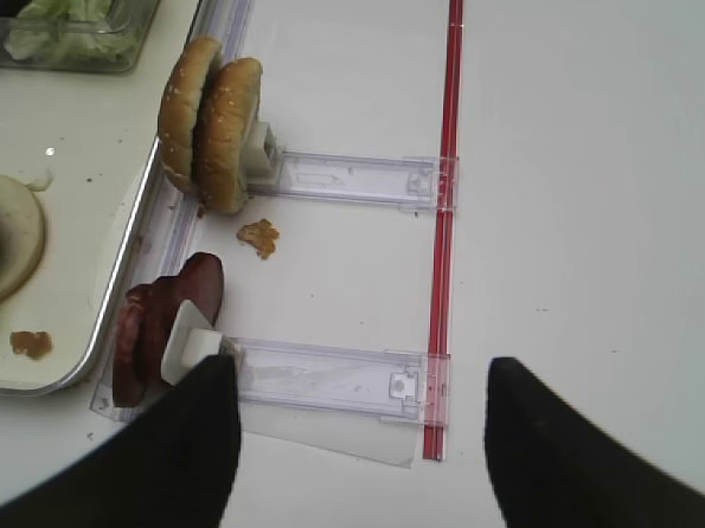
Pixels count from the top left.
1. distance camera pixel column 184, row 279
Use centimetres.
29.2
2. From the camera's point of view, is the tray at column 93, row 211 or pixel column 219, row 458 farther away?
tray at column 93, row 211
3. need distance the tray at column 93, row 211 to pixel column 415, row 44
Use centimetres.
25.1
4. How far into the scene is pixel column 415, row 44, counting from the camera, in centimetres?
42.0
